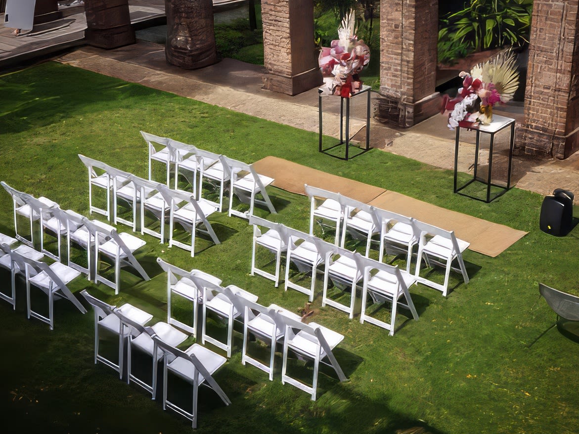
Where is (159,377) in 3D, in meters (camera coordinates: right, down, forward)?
(-1.27, 1.57, 6.98)

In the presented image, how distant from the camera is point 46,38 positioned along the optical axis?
19112mm

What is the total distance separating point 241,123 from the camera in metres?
13.1

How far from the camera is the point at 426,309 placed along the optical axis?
25.5 ft

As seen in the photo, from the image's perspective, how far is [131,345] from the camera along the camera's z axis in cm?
719

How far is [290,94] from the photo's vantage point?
14384 mm

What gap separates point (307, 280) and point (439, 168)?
12.0 feet

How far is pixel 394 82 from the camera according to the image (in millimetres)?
12462

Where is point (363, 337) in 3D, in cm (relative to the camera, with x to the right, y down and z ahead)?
(76, 125, 741)

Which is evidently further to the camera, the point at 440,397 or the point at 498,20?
the point at 498,20

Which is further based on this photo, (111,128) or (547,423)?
(111,128)

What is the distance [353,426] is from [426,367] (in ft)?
3.51

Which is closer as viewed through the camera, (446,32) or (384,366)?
(384,366)

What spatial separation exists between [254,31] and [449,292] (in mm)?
13058

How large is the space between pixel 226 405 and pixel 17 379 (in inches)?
84.0

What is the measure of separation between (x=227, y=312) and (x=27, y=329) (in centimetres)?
228

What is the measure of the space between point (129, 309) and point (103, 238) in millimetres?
1609

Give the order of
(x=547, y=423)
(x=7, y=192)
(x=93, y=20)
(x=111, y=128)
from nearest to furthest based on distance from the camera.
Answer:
(x=547, y=423) < (x=7, y=192) < (x=111, y=128) < (x=93, y=20)

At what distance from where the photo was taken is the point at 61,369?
7.14 meters

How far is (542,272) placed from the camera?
8.27 m

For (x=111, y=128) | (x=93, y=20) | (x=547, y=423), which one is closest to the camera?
(x=547, y=423)

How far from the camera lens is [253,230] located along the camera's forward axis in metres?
9.02

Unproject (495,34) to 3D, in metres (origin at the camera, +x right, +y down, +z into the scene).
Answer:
(3.52, -3.13, 12.26)
